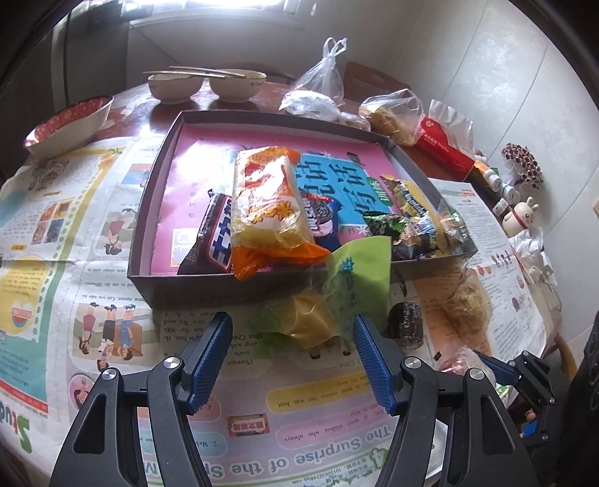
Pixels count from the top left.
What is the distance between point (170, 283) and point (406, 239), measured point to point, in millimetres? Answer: about 166 millimetres
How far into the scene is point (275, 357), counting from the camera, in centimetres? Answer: about 12.9 centimetres
